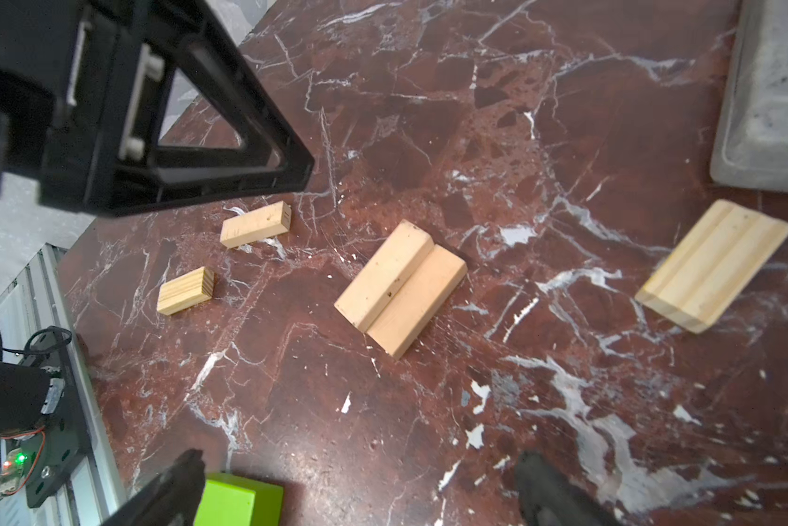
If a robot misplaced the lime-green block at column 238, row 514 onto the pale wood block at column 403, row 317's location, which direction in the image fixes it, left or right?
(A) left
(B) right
A
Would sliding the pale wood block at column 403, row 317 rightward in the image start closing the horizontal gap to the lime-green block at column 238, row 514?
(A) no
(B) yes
A
